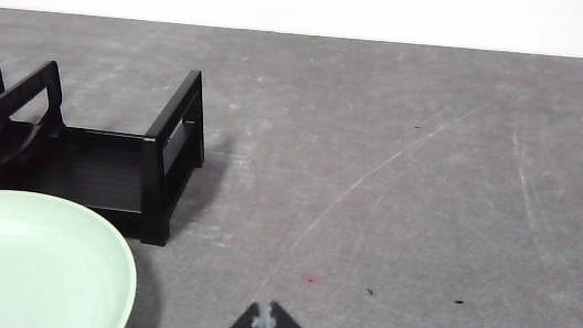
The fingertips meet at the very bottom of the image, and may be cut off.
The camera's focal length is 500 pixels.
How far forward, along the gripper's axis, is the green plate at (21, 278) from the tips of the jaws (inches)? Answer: 6.0 in
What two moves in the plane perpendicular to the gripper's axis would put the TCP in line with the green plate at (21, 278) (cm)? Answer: left: 14.5 cm, down: 6.9 cm
